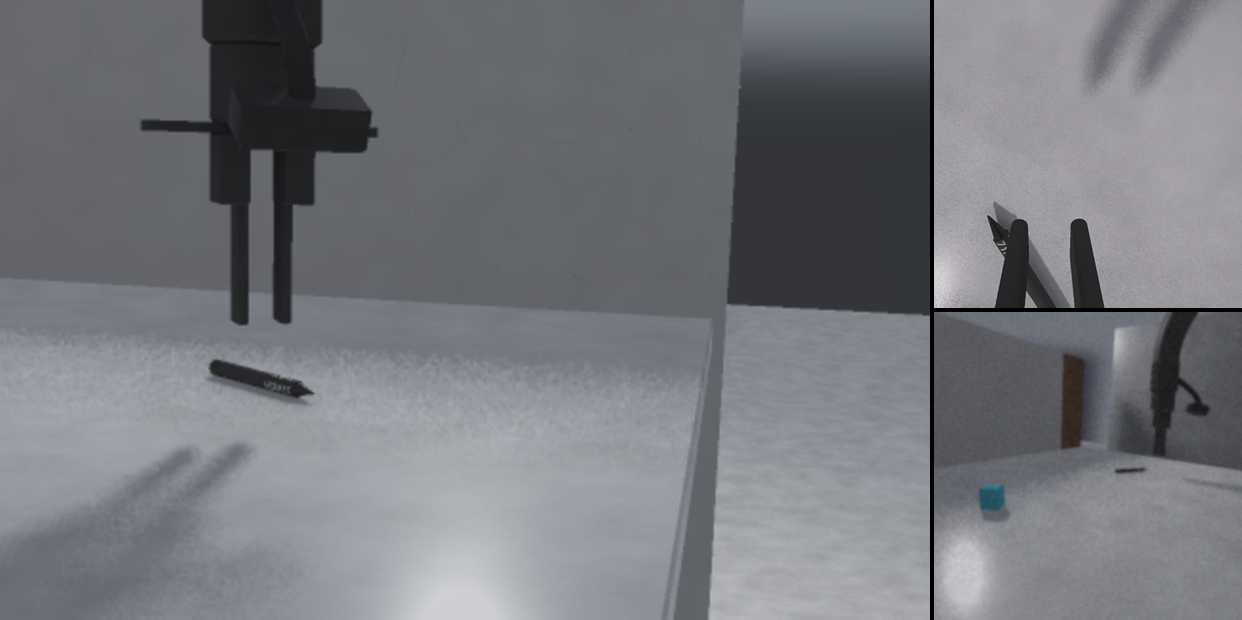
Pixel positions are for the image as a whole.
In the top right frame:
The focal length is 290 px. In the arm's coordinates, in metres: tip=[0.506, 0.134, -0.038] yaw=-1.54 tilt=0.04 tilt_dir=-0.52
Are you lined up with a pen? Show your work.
Pen: pixel (1033, 279)
Going straight down, the gripper lands at: (1047, 184)
Gap right in the image ≈ -0.010 m
Gap up in the image ≈ -0.065 m
Image right, in the arm's axes = (cos(yaw), sin(yaw)) = (cos(-1.54), sin(-1.54)) = (0.031, -1.000)
Image up, in the arm's axes = (-sin(yaw), cos(yaw)) = (1.000, 0.031)
Move = gap right · image right + gap up · image up = -0.010 · (0.031, -1.000) + (-0.065) · (1.000, 0.031) = (-0.065, 0.008) m
New position = tip + move = (0.506, 0.134) + (-0.065, 0.008) = (0.441, 0.142) m
Length of the move = √((-0.065)² + 0.008²) = 0.065 m
Lined up (within 0.02 m)? 0.065 ≥ 0.02, so no
